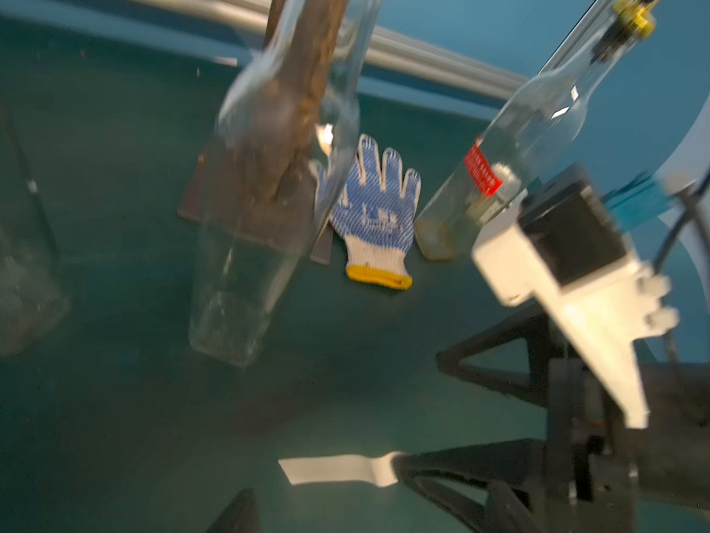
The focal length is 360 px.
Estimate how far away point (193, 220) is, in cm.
31.5
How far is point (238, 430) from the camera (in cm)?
25.6
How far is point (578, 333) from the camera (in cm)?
12.7
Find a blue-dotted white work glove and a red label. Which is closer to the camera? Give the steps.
Blue-dotted white work glove: pixel (376, 202), depth ≈ 42.2 cm
Red label: pixel (487, 182), depth ≈ 34.2 cm
Comparison: 34.2 < 42.2
Closer: red label
